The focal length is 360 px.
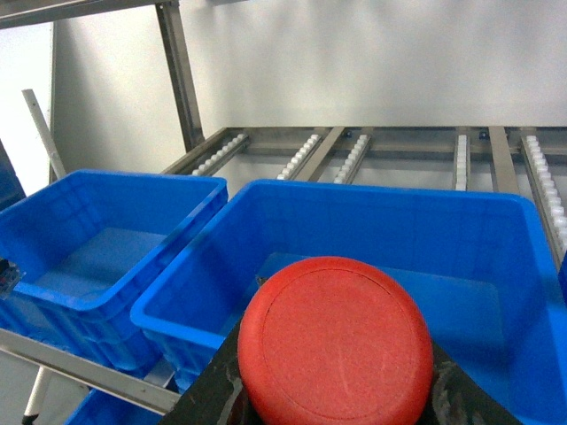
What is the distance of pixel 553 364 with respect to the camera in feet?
0.970

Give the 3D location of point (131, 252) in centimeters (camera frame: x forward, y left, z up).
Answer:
(77.9, 35.0, -7.2)

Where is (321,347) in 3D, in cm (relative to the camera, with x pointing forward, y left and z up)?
(6.5, -0.6, -2.4)

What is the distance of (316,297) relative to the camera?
0.070m

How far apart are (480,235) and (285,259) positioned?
330 millimetres

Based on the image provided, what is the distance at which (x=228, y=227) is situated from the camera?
1.819 ft

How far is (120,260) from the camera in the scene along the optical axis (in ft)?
2.498

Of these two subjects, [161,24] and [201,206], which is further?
[161,24]

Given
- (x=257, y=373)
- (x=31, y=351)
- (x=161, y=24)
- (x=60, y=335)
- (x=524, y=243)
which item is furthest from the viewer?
(x=161, y=24)

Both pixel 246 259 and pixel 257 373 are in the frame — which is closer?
pixel 257 373

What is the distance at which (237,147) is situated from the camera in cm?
129.6

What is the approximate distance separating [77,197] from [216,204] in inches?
16.05

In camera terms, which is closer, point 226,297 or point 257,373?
point 257,373

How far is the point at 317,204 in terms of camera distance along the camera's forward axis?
0.589 m

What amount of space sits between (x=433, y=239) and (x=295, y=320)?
52.6 centimetres

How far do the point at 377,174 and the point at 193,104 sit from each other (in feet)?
2.233

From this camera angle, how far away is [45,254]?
0.761 metres

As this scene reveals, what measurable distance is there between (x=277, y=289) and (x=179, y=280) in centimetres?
41.8

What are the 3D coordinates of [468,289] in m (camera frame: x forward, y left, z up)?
(0.549, -0.280, -0.109)

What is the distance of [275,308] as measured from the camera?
69mm

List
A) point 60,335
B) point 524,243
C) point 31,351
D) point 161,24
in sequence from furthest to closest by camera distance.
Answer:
point 161,24, point 31,351, point 60,335, point 524,243

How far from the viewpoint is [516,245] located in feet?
1.504

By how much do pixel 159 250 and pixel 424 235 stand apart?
39.8 cm
